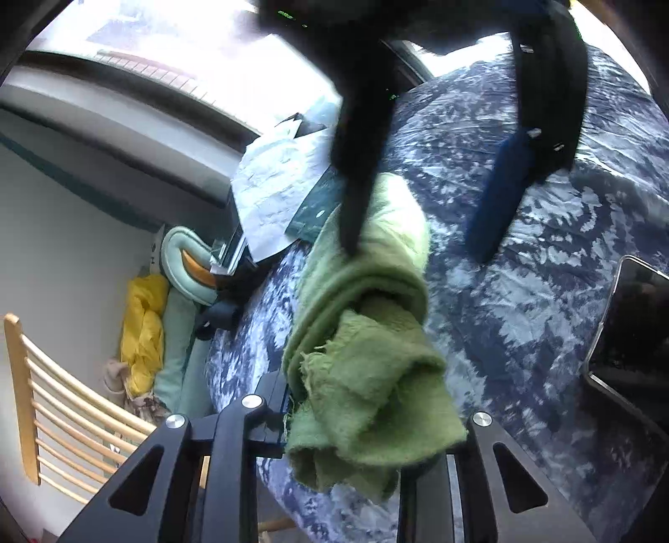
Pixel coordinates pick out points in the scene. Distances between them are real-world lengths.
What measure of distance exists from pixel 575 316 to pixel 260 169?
0.48 metres

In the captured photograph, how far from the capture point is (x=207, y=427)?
0.07m

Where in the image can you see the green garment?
(368, 368)

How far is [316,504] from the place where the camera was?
0.732 feet

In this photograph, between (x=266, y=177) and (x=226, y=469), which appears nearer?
(x=226, y=469)

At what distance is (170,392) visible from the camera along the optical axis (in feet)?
2.54

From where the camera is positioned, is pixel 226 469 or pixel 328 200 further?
pixel 328 200

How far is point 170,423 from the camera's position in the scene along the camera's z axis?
0.06 m

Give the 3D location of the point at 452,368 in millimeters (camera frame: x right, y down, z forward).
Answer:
(82, 52, 182)

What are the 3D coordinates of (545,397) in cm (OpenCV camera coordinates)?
(12.2, 6.0, 12.4)

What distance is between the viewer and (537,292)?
15.1 cm

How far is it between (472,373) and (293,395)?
0.14m

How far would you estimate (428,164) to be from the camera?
0.928ft

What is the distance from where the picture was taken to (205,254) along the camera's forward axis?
25.76 inches

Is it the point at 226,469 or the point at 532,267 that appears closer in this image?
the point at 226,469

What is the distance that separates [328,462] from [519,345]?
144 mm

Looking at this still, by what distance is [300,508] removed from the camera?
0.23m

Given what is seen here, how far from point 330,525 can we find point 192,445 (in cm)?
22.3
